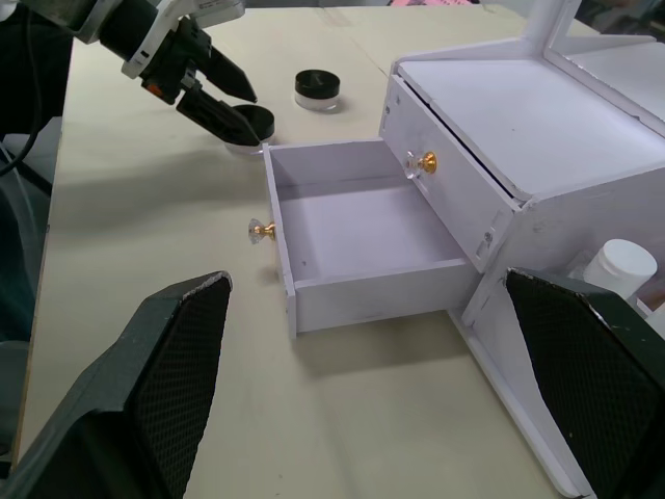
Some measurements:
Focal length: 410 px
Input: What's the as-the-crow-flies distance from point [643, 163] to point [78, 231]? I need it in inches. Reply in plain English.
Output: That's roughly 15.1 in.
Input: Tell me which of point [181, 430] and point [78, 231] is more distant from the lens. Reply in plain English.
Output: Probably point [78, 231].
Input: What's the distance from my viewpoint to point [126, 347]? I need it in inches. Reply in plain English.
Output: 2.5 in or so.
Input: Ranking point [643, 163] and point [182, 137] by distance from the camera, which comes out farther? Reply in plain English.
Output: Looks like point [182, 137].
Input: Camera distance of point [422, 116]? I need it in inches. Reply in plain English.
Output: About 10.3 in.
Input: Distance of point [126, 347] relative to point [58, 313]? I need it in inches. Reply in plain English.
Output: The distance is about 9.9 in.
